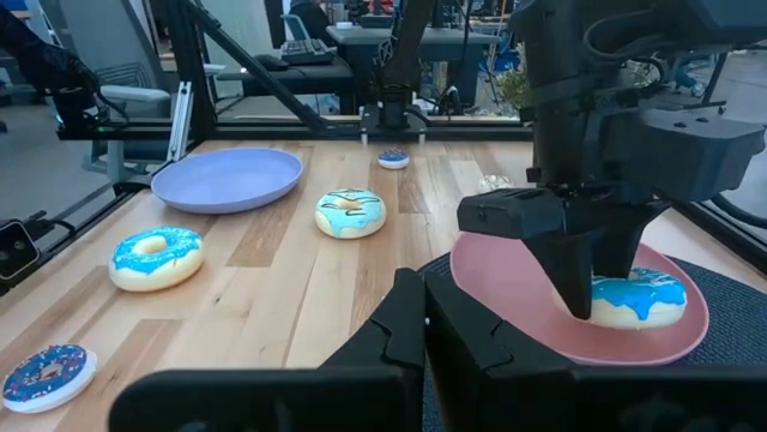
- If this photo were rotated a quarter turn clockwise, which part would the dark blue sprinkled donut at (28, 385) end up in, bottom or top?
= top
- From which side should air be blown at the dark blue sprinkled donut to move it away from the photo's middle, right or left?
= right
